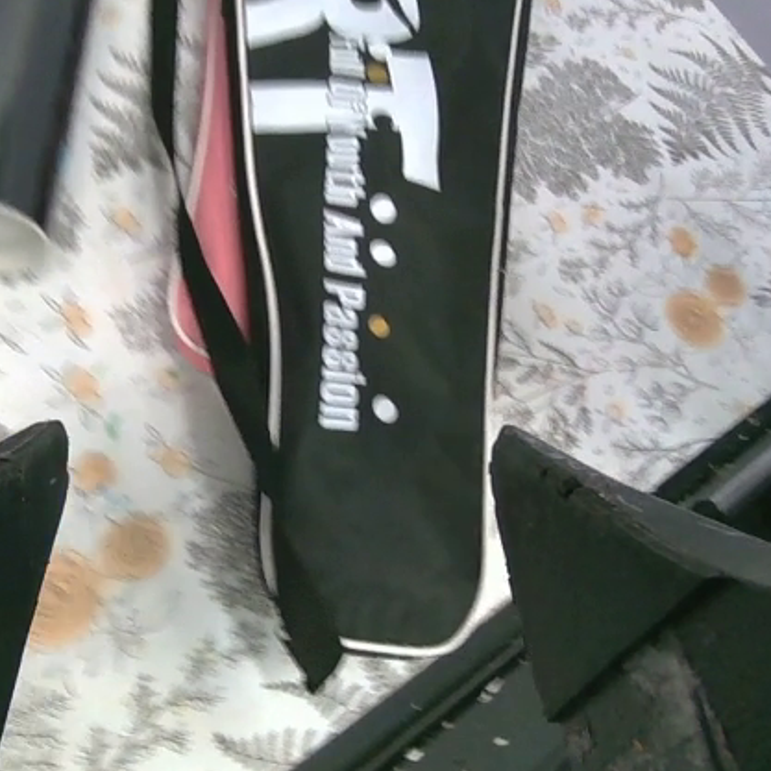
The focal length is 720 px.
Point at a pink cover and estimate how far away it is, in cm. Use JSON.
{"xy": [213, 208], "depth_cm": 35.8}
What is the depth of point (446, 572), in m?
0.302
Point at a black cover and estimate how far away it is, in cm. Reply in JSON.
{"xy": [357, 392], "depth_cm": 31.2}
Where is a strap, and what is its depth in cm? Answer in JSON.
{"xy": [315, 646], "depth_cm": 27.6}
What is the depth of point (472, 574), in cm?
30.6
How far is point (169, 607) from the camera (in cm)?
31.9
